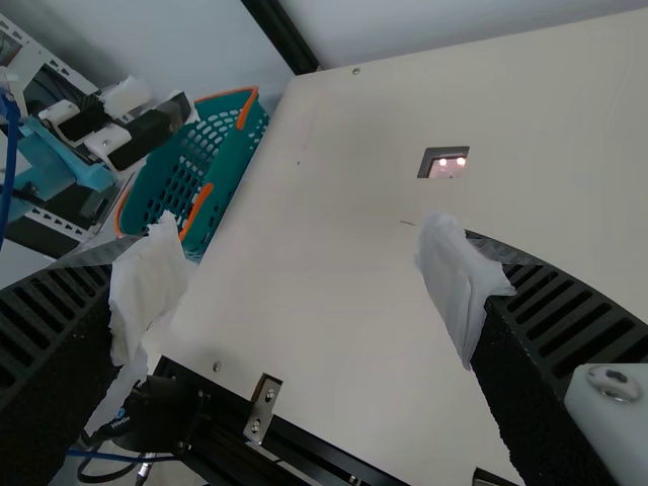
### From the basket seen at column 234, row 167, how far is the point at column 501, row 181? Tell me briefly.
Roughly 47.6 centimeters in a straight line.

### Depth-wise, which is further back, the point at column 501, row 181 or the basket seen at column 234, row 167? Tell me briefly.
The basket seen at column 234, row 167, it's more distant.

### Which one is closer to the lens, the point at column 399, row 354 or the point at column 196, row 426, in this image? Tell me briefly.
the point at column 399, row 354

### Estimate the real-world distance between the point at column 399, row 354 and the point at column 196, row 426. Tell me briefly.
Best guess: 32.5 centimeters.

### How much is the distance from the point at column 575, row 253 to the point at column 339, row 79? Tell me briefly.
Somewhere around 51.5 centimeters.

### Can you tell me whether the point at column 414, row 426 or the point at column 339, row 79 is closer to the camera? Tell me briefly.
The point at column 414, row 426 is closer.

